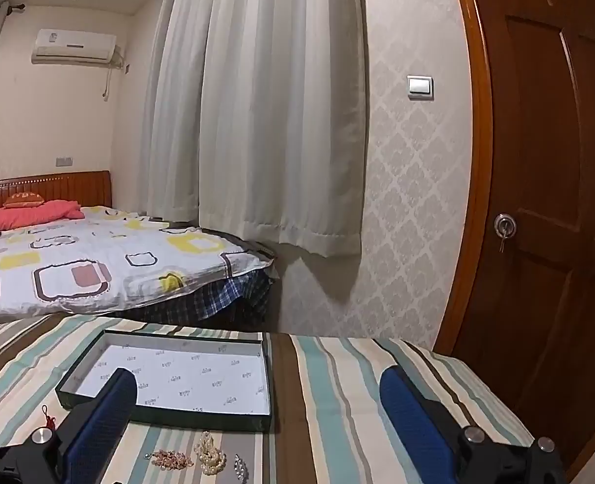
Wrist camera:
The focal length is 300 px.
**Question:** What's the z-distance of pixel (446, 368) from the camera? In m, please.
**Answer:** 0.586 m.

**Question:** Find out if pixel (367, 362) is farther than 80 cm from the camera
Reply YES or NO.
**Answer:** NO.

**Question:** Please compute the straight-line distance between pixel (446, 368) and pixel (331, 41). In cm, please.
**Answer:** 103.7 cm.

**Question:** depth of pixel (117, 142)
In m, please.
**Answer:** 2.394 m.

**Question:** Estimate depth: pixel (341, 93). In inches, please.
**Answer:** 36.4 in.

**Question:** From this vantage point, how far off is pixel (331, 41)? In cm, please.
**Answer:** 87.6 cm.

